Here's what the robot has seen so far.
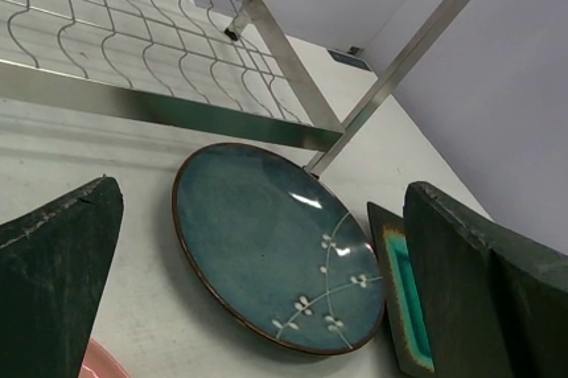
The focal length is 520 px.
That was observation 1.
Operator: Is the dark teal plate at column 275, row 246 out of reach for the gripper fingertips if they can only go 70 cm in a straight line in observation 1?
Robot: no
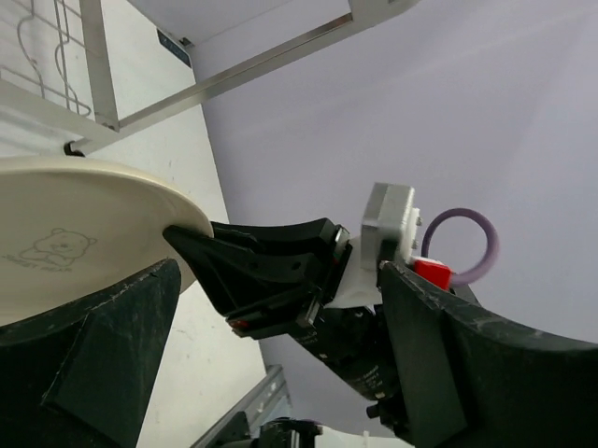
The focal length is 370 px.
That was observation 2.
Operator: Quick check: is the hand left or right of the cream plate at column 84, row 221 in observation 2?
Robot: right
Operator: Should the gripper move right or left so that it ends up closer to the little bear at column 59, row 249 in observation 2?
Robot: left
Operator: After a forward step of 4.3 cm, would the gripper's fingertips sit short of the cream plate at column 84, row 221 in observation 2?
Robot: yes
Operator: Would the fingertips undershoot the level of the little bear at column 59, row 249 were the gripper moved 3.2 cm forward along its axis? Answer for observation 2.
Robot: yes
